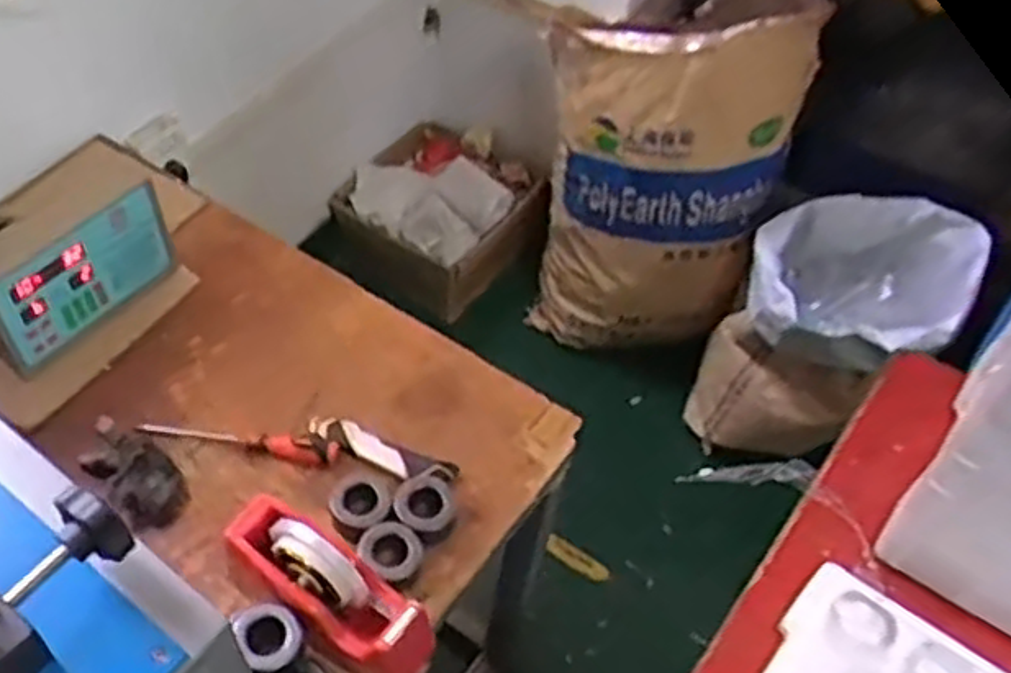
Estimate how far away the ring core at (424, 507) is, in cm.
97.2
